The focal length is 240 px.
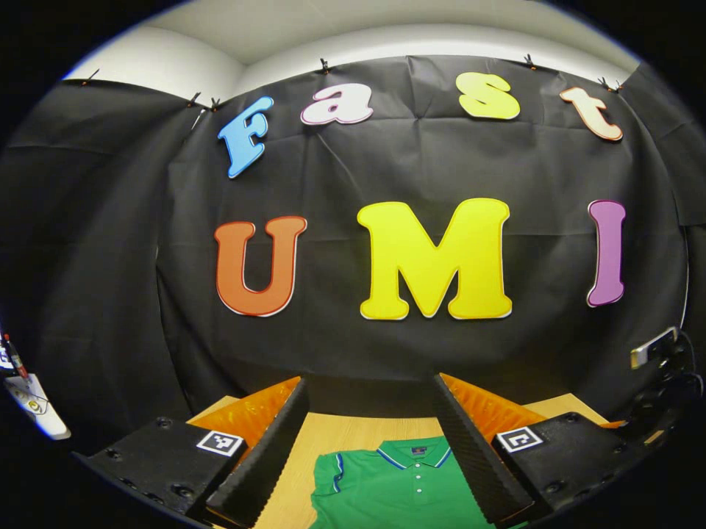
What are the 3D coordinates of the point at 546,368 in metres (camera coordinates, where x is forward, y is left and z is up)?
(0.382, -0.468, -0.298)

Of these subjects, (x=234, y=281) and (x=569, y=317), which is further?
(x=234, y=281)

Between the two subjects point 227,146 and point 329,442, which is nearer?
point 329,442

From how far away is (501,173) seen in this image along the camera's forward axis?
0.430 m

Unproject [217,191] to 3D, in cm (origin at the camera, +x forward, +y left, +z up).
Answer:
(64.4, 44.9, 26.6)

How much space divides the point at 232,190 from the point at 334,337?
0.565 metres

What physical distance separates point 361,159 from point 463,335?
1.721ft

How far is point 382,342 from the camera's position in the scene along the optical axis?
0.491 metres

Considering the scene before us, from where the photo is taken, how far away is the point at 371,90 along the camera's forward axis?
0.536m

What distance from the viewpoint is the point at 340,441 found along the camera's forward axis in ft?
1.300

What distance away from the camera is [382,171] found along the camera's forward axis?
0.508m

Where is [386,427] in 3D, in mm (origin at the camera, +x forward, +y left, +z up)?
(445, -66, -454)

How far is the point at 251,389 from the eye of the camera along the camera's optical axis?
1.881ft

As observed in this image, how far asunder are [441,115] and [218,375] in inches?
42.85

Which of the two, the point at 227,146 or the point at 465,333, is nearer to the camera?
the point at 465,333

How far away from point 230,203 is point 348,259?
428mm

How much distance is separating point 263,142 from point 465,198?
2.029 feet

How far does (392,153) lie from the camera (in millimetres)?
504

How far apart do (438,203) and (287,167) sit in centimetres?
41.7

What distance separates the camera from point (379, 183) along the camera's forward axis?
508 millimetres

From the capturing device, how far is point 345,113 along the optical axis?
0.548m
